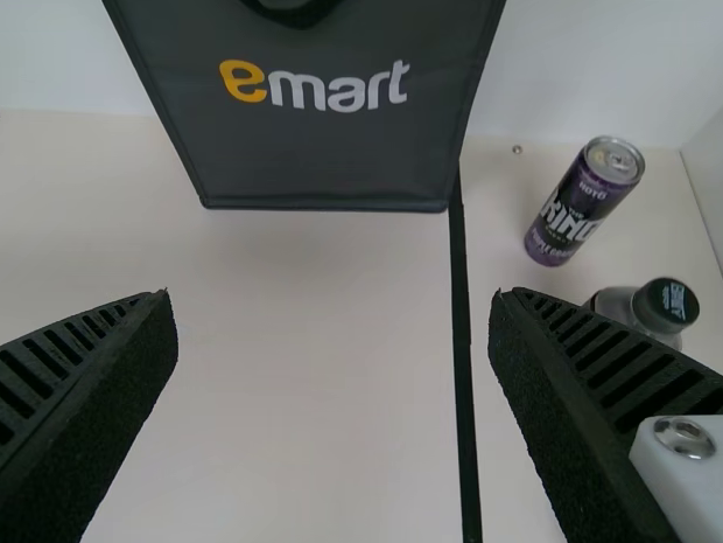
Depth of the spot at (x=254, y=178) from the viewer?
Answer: 49 centimeters
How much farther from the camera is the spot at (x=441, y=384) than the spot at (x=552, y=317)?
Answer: 36 centimeters
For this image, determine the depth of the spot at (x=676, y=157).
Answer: 61 centimeters
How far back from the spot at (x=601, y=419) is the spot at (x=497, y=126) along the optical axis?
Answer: 53 centimeters
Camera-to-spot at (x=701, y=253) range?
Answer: 54 centimeters
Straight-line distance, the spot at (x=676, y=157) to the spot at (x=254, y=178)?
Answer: 56 centimeters
